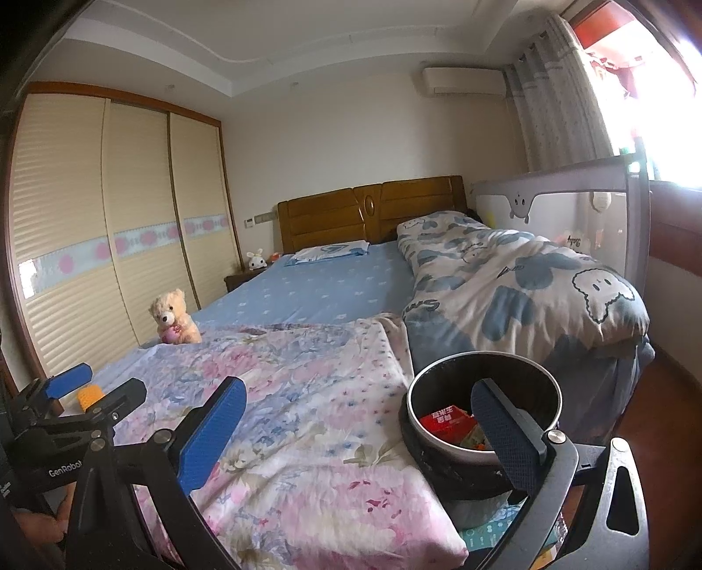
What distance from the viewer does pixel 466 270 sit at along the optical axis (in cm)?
81.2

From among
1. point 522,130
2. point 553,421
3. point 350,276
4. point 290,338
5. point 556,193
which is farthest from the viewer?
point 522,130

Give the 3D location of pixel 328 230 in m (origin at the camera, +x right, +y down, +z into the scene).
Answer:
(-0.267, -0.659, 2.471)

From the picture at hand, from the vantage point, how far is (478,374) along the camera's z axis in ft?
1.235

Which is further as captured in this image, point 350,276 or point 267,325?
point 350,276

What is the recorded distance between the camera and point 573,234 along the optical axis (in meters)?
0.802

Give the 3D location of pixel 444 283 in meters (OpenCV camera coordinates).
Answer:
(0.229, -0.046, 0.684)

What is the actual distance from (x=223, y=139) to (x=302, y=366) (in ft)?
9.886

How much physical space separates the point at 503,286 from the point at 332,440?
47.5 centimetres

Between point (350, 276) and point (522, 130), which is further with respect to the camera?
point (522, 130)

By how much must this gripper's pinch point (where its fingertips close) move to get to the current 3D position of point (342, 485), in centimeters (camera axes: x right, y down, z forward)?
(-1.6, 14.6, 9.3)

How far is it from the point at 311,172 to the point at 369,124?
73.6 cm

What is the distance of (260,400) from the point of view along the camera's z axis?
384mm

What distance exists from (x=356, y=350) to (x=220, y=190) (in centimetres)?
269.1

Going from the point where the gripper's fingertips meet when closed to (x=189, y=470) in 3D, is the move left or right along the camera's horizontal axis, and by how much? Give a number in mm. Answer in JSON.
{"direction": "left", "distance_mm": 55}

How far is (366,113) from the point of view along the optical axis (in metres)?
2.135

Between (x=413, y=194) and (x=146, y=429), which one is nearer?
(x=146, y=429)

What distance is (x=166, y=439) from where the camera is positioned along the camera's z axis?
2.52 inches

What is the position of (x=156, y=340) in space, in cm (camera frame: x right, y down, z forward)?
(-78.5, 15.6, 84.0)

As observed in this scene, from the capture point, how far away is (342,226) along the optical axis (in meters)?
2.442

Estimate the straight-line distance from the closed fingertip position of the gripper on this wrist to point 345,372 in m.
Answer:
0.316

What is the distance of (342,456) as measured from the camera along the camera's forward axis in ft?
0.856

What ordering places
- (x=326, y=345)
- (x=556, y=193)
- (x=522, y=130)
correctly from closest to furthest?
(x=326, y=345) < (x=556, y=193) < (x=522, y=130)

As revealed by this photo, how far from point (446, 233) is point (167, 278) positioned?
82.67 inches

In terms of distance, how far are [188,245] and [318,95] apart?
75.42 inches

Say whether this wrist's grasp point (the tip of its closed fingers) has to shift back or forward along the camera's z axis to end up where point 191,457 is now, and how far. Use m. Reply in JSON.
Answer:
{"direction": "back", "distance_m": 0.065}

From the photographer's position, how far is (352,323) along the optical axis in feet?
2.049
